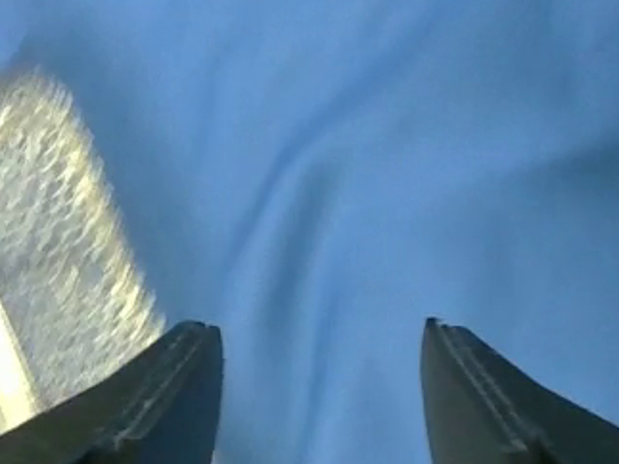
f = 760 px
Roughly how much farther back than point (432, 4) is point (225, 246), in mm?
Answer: approximately 66 millimeters
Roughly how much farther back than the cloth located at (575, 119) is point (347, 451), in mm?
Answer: approximately 72 millimeters
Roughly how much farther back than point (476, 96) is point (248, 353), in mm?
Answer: approximately 73 millimeters
